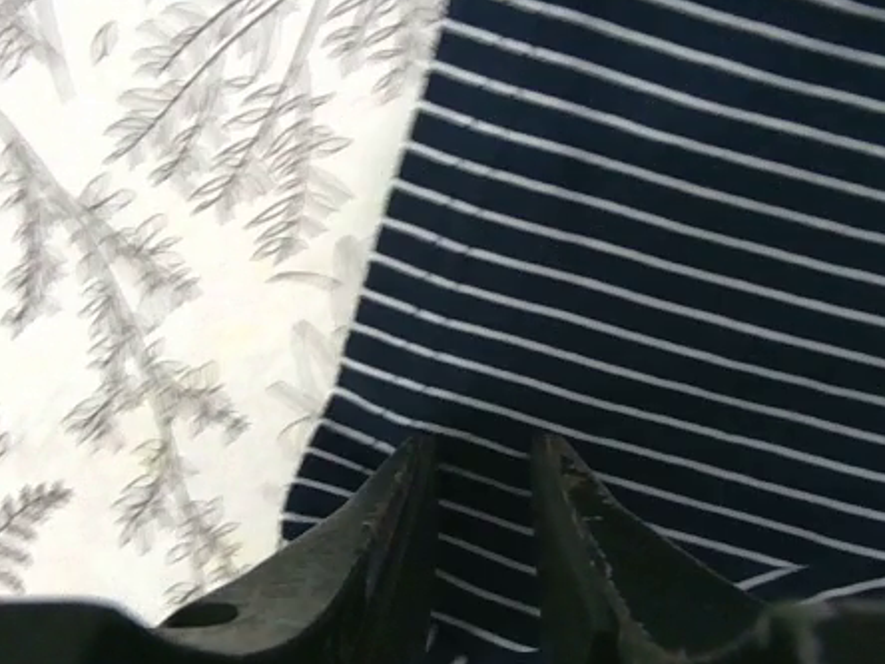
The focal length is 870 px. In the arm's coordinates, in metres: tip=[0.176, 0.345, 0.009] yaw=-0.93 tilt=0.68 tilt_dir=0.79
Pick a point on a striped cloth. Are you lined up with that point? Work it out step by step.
Striped cloth: at (850, 236)
Where the gripper would land, going straight down: (483, 452)
Offset right in the picture ≈ 0.059 m
Offset up in the picture ≈ 0.038 m
Picture right, in the arm's axes = (cos(yaw), sin(yaw)) = (cos(-0.93), sin(-0.93)) = (0.598, -0.802)
Picture up, in the arm's axes = (-sin(yaw), cos(yaw)) = (0.802, 0.598)
Move = offset right * picture right + offset up * picture up = 0.059 * (0.598, -0.802) + 0.038 * (0.802, 0.598) = (0.066, -0.025) m
New position = tip + move = (0.176, 0.345) + (0.066, -0.025) = (0.242, 0.320) m
Distance to move = sqrt(0.066^2 + (-0.025)^2) = 0.071 m
Lined up (within 0.02 m)? 0.071 >= 0.02, so no
